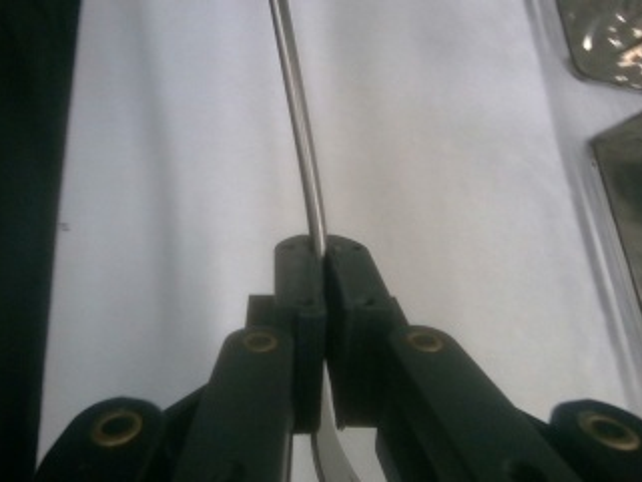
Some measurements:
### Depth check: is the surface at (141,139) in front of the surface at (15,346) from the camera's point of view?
No.

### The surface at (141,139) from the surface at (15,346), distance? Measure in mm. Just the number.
81

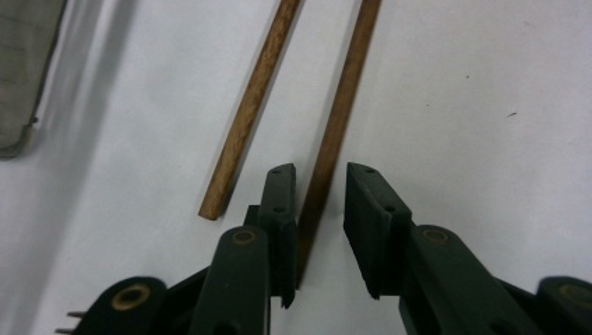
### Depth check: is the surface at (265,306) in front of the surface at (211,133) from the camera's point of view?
Yes.

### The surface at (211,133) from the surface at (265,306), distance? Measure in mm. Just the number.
77

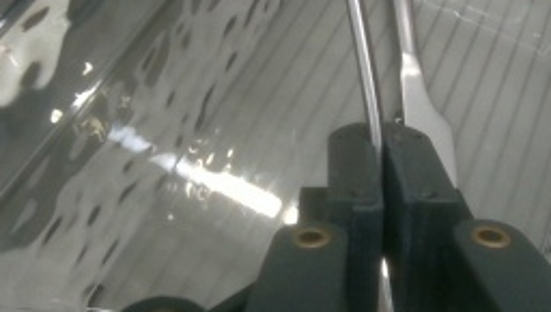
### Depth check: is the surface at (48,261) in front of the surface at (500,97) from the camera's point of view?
Yes.

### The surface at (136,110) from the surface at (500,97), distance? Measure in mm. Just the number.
156

